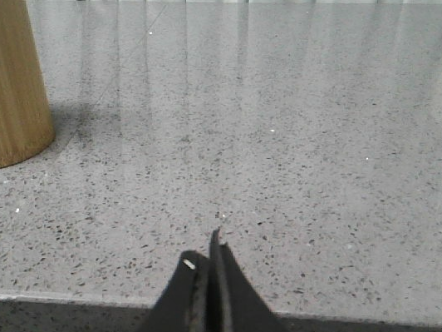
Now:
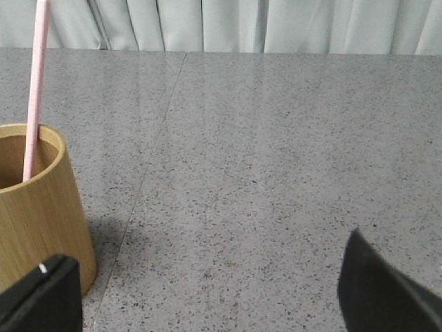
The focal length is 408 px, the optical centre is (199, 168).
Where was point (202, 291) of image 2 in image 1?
[178, 151]
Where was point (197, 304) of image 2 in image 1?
[171, 160]
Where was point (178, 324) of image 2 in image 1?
[148, 174]
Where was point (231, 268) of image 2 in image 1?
[212, 135]
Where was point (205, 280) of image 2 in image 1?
[182, 143]
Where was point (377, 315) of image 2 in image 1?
on the gripper
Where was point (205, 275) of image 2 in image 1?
[182, 140]
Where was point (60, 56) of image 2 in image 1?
[34, 3]
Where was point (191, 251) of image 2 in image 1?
[166, 124]
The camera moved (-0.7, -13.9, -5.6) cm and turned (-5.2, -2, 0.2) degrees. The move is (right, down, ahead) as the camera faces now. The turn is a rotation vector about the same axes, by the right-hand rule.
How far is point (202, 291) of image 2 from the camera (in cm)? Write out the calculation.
Match in image 1: (178, 151)
Lens distortion: small
Corrected for the turn = (178, 151) rotated by (5.2, 2, -0.2) degrees = (192, 114)
Shift in y = 114 − 291 = -177 px
Pixels from centre = 114 − 168 = -54 px
Depth = (focal length × move down − pixels from centre × move ahead) ÷ shift = (408 × (-13.9) − (-54) × (-5.6)) ÷ (-177) = (-5671.2 − 302.4) ÷ (-177) = -5973.6 ÷ (-177) = 33.7 cm
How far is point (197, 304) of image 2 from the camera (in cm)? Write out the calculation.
Match in image 1: (171, 160)
Lens distortion: small
Corrected for the turn = (171, 160) rotated by (5.2, 2, -0.2) degrees = (185, 123)
Shift in y = 123 − 304 = -181 px
Pixels from centre = 123 − 168 = -45 px
Depth = (focal length × move down − pixels from centre × move ahead) ÷ shift = (408 × (-13.9) − (-45) × (-5.6)) ÷ (-181) = (-5671.2 − 252) ÷ (-181) = -5923.2 ÷ (-181) = 32.7 cm
